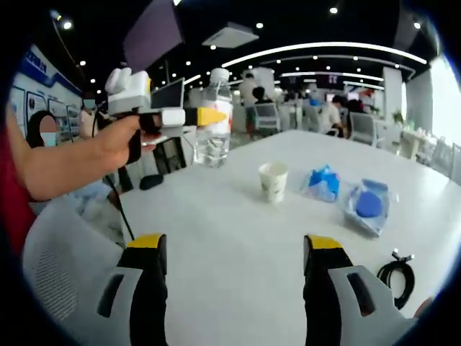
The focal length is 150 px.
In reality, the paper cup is 5.8 cm wide.
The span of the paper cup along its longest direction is 9.9 cm.
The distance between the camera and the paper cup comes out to 32.6 cm.
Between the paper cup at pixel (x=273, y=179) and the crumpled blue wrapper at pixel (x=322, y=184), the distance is 13.2 cm.
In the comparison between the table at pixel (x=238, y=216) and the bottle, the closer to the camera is the bottle.
